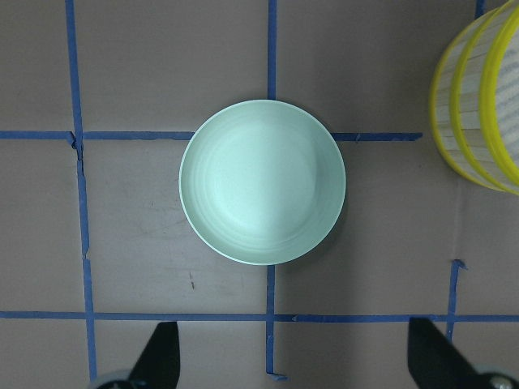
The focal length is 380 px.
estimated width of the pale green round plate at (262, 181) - 19.9 centimetres
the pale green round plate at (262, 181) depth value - 47.2 centimetres
